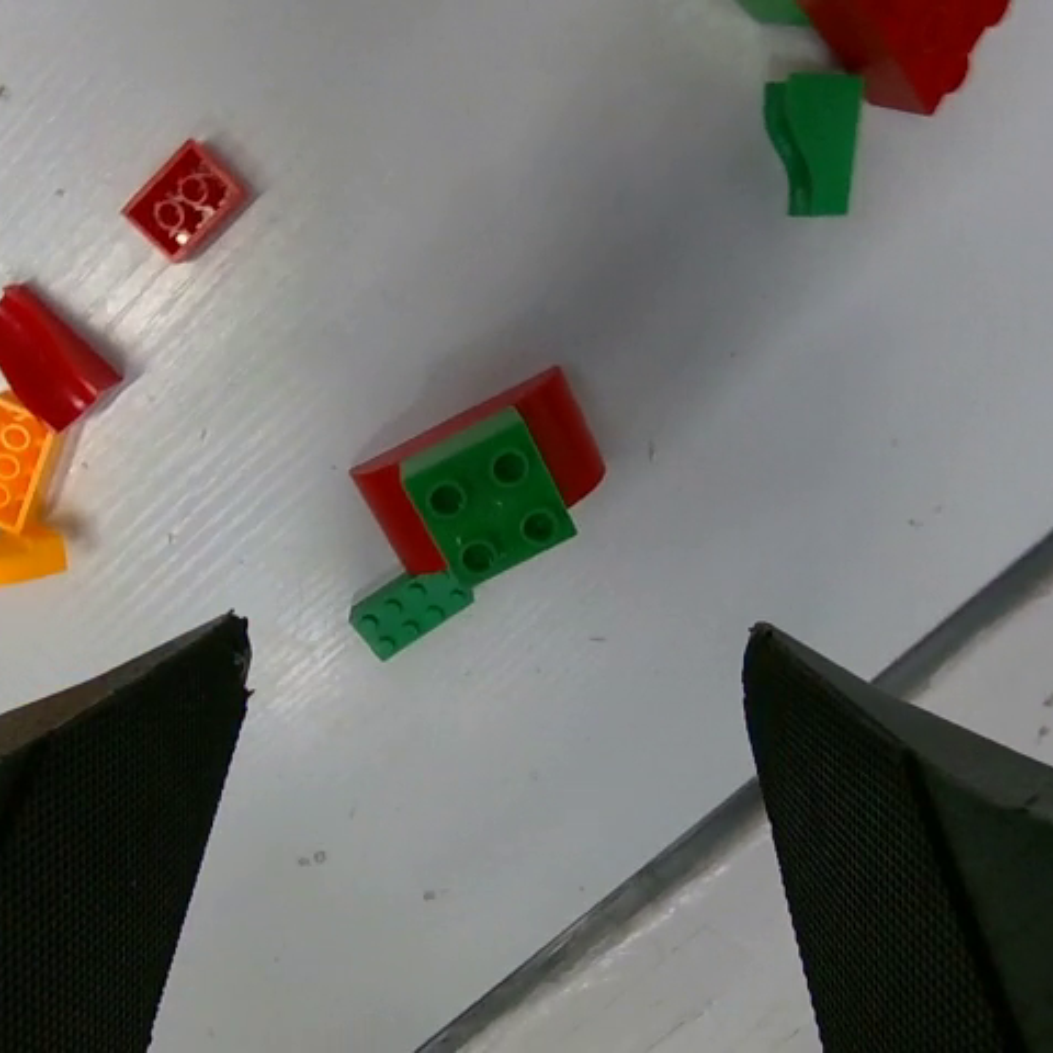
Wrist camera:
Which way in the image, up or down, should the robot move the small red brick located at (187, 200) to put it at the green square brick located at (490, 499)? Down.
In the frame, is the orange plate located at (7, 457) to the right or to the left of the green square brick located at (490, 499)? Left.
To reach the orange plate located at (7, 457), which way would the small green plate located at (406, 617) need to slide across the image, right or left? Left.
Picture-wise, is the small green plate located at (406, 617) up or down from the small red brick located at (187, 200)? Down.
Relative to the small red brick located at (187, 200), tell me if the small green plate located at (406, 617) is right or left in the image. Right.
